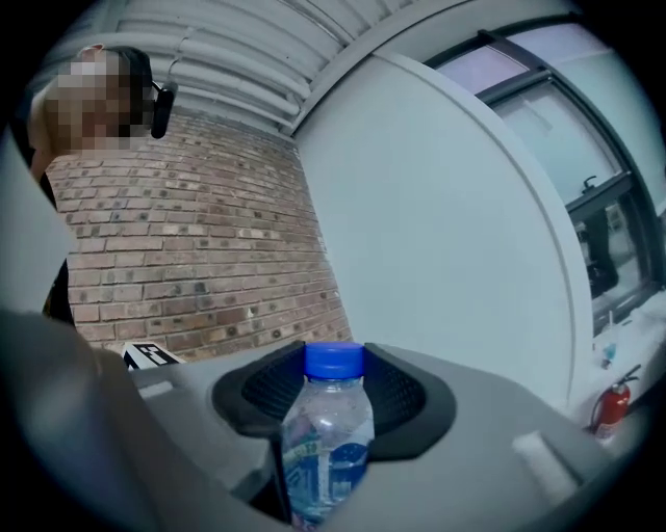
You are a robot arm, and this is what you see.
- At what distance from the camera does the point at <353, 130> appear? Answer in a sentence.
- Relative to the camera, the point at <353, 130> sits at a depth of 83.2 cm.
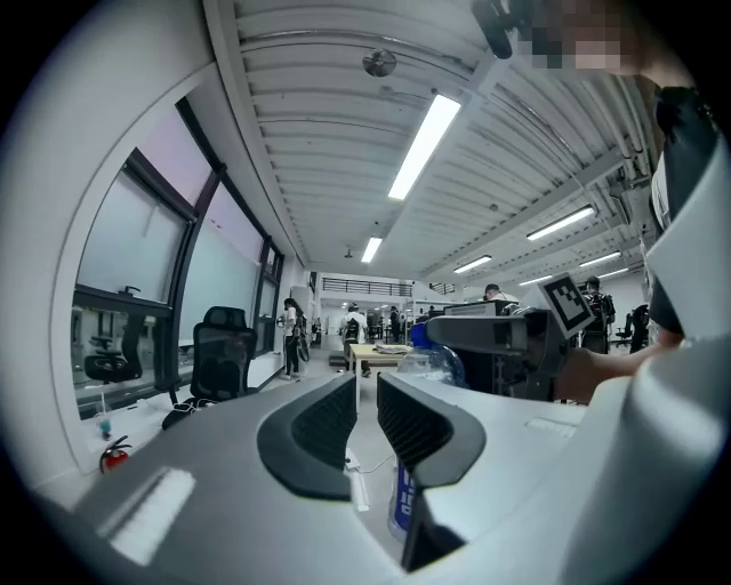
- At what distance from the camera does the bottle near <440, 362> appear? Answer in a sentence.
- Relative to the camera, the bottle near <440, 362> sits at a depth of 14.6 cm.
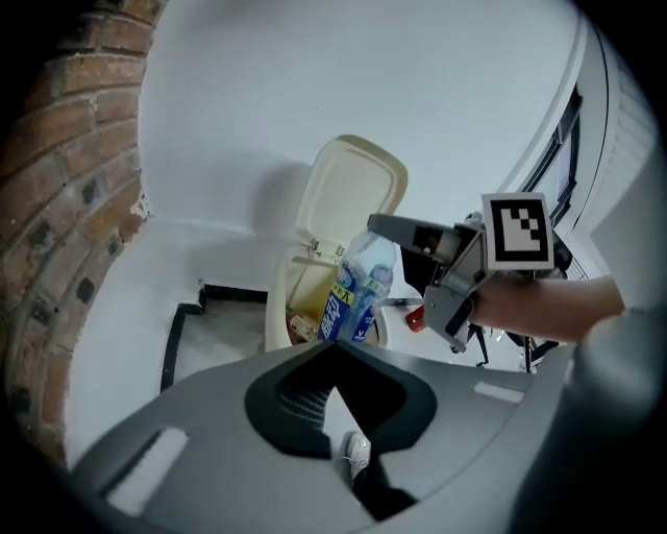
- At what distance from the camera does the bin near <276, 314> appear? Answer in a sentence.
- Relative to the camera, the bin near <276, 314> sits at a depth of 21.6 cm.
